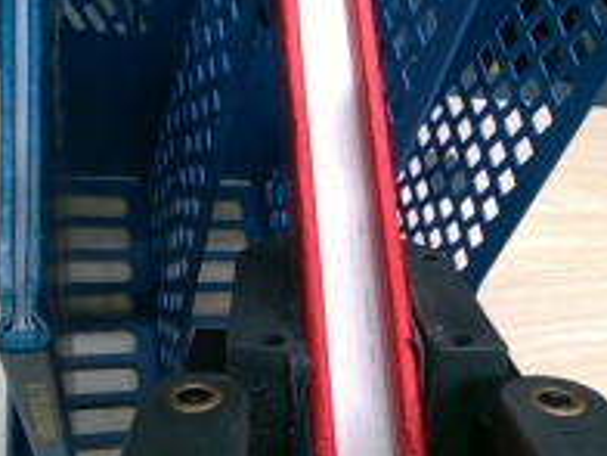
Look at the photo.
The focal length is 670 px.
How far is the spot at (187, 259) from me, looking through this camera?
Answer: 33.2 cm.
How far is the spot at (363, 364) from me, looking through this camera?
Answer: 8.5 cm.
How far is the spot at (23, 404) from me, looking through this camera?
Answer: 13.1 cm.
